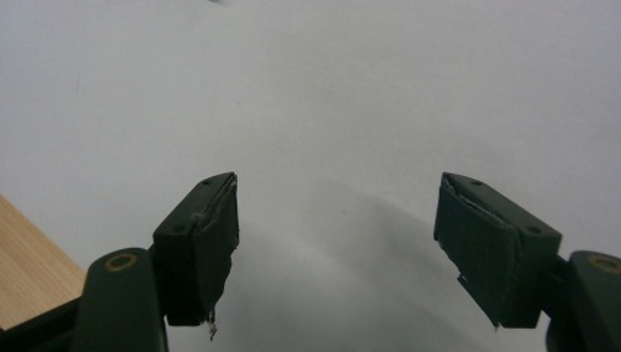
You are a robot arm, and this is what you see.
Q1. How much is the distance from pixel (x=560, y=66) to pixel (x=541, y=148), in cm? Reply in plain English.
A1. I get 3.9 cm.

Q2. What is the distance between the camera and pixel (x=283, y=313), in cm? Reply in plain English.
A2. 13.2 cm from the camera.

Q3. How far off is pixel (x=359, y=140) from whoever took this picture, in cm? Reply in plain English.
A3. Looks like 14.2 cm.

Q4. I'd like the distance from the camera to pixel (x=541, y=148). [cm] Reply in plain English.
A4. Around 13.5 cm.

Q5. Can you tell how far pixel (x=374, y=110) is from the camera, in cm? Reply in plain English.
A5. I'd say 14.4 cm.

Q6. Estimate how far from the lens pixel (x=377, y=46) is. [cm] Reply in plain English.
A6. 15.0 cm from the camera.

Q7. Tell me how far it is between pixel (x=377, y=46) and pixel (x=374, y=110). [cm] Reply in plain English.
A7. It comes to 3.3 cm.

Q8. What's the distance from my viewpoint to pixel (x=66, y=207), in cm? Reply in plain English.
A8. The depth is 14.6 cm.

